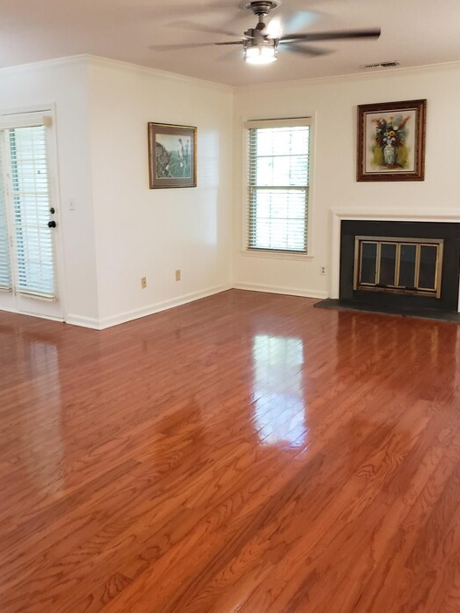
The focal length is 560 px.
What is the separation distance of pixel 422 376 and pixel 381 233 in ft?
7.62

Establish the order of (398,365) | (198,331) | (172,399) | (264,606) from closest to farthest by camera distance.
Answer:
1. (264,606)
2. (172,399)
3. (398,365)
4. (198,331)

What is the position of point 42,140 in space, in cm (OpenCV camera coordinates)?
(-171, -151, 500)

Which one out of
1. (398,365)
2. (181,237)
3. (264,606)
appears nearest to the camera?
(264,606)

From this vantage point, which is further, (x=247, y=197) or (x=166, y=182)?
(x=247, y=197)

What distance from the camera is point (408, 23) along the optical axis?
12.4 feet

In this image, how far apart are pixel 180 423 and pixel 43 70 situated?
3.49 m

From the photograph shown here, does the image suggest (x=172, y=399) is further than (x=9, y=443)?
Yes

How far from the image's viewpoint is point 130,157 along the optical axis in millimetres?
5153

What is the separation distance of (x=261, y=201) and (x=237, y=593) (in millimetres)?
5146

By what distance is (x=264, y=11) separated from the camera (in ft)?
10.6

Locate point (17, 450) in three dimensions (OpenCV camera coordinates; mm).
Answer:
(-1087, 731, 2868)

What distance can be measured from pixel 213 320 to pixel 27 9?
307 centimetres

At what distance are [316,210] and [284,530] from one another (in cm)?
447

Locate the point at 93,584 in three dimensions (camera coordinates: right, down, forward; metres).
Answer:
(-0.46, 0.95, 1.94)

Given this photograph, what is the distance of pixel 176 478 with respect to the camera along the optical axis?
263cm

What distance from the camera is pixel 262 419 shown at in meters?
3.25

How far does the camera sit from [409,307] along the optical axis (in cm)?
585

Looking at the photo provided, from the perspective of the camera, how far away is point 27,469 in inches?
106

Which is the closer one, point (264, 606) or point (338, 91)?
point (264, 606)

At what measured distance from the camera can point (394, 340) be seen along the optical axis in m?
4.77

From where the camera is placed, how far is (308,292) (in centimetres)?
643

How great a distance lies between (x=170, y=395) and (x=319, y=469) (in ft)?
3.97
